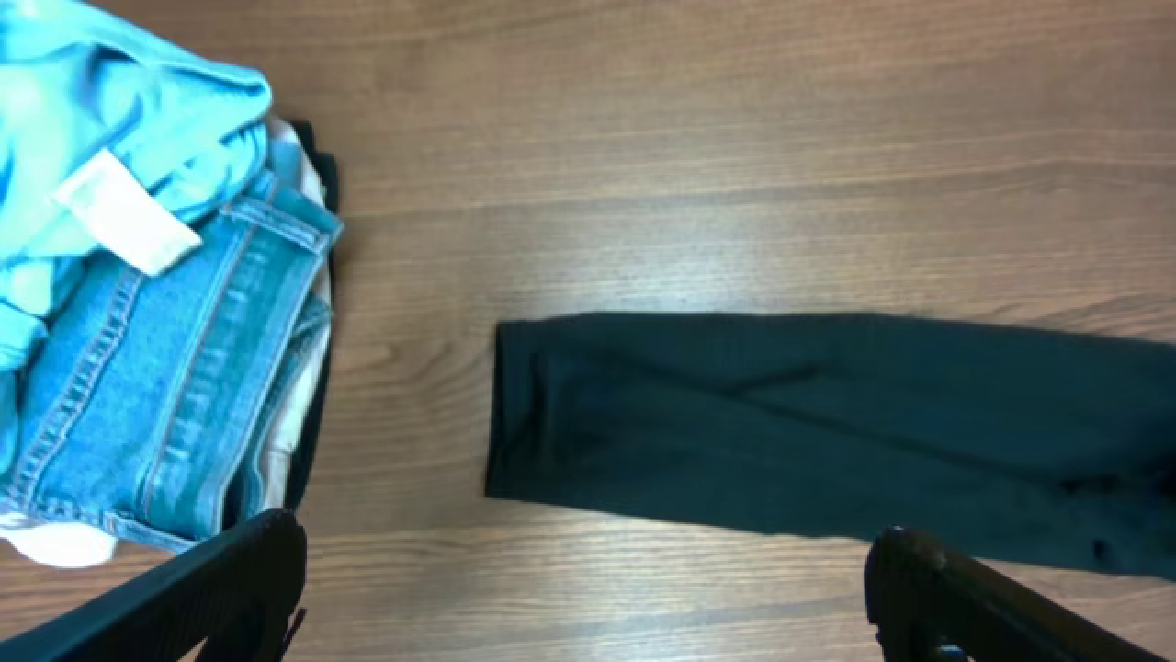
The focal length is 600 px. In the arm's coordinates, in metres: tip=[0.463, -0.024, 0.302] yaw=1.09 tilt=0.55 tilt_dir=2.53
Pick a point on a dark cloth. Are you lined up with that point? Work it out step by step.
Dark cloth: pixel (794, 423)
Going straight down, the gripper lands at: (550, 422)
Error right in the image ≈ 0.167 m
Error up in the image ≈ 0.000 m
Image right, in the arm's axes = (cos(yaw), sin(yaw)) = (cos(1.09), sin(1.09)) = (0.462, 0.887)
Image up, in the arm's axes = (-sin(yaw), cos(yaw)) = (-0.887, 0.462)
Move = error right × image right + error up × image up = 0.167 × (0.462, 0.887) + 0.000 × (-0.887, 0.462) = (0.077, 0.148) m
Goal = tip + move = (0.463, -0.024) + (0.077, 0.148) = (0.540, 0.124) m
Length of the move = √(0.077² + 0.148²) = 0.167 m
Lined up (within 0.02 m)? 0.167 ≥ 0.02, so no
